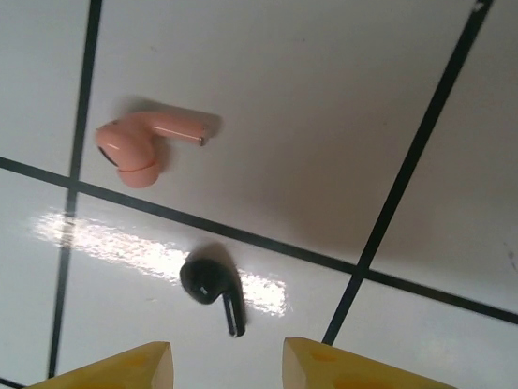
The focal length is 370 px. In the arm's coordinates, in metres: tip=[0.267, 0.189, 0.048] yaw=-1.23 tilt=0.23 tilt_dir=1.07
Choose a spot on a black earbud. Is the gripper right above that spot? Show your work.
Black earbud: at (214, 287)
Spot straight below the gripper: (241, 292)
Gap right in the image ≈ -0.008 m
Gap up in the image ≈ 0.005 m
Image right, in the arm's axes = (cos(yaw), sin(yaw)) = (cos(-1.23), sin(-1.23)) = (0.334, -0.942)
Image up, in the arm's axes = (-sin(yaw), cos(yaw)) = (0.942, 0.334)
Move = gap right × image right + gap up × image up = -0.008 × (0.334, -0.942) + 0.005 × (0.942, 0.334) = (0.002, 0.009) m
New position = tip + move = (0.267, 0.189) + (0.002, 0.009) = (0.269, 0.198) m
Length of the move = √(0.002² + 0.009²) = 0.009 m
Lined up (within 0.02 m)? 0.009 < 0.02, so yes
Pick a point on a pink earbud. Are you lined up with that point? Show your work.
Pink earbud: at (144, 148)
Spot straight below the gripper: (241, 292)
Gap right in the image ≈ -0.026 m
Gap up in the image ≈ 0.050 m
Image right, in the arm's axes = (cos(yaw), sin(yaw)) = (cos(-1.23), sin(-1.23)) = (0.334, -0.942)
Image up, in the arm's axes = (-sin(yaw), cos(yaw)) = (0.942, 0.334)
Move = gap right × image right + gap up × image up = -0.026 × (0.334, -0.942) + 0.050 × (0.942, 0.334) = (0.038, 0.041) m
New position = tip + move = (0.267, 0.189) + (0.038, 0.041) = (0.305, 0.230) m
Length of the move = √(0.038² + 0.041²) = 0.056 m
Lined up (within 0.02 m)? 0.056 ≥ 0.02, so no
